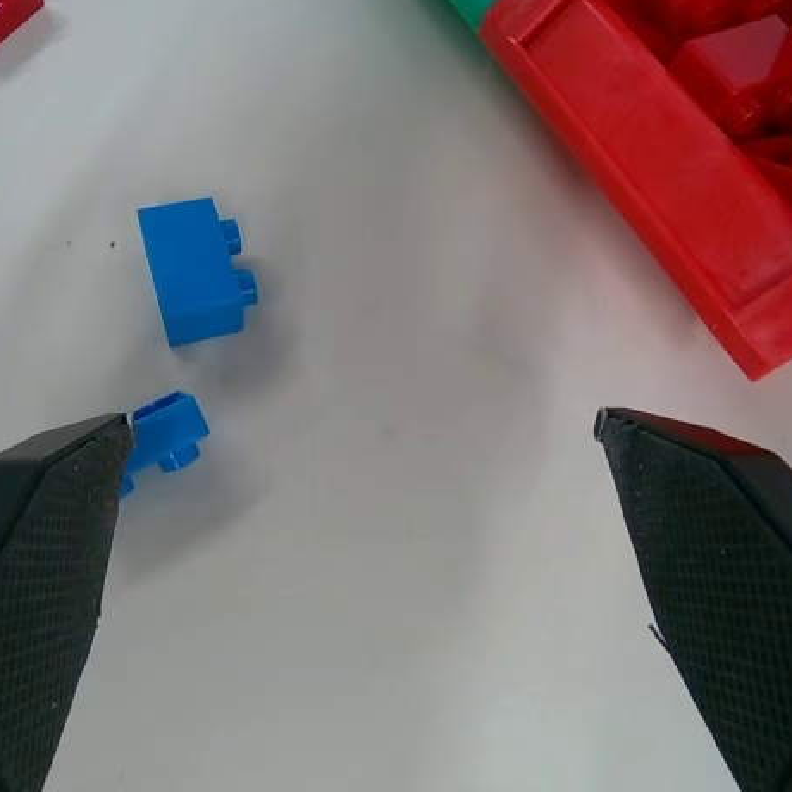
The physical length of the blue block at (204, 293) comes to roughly 1.3 inches.
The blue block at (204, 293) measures 0.7 inches across.
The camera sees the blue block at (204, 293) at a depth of 6.1 inches.
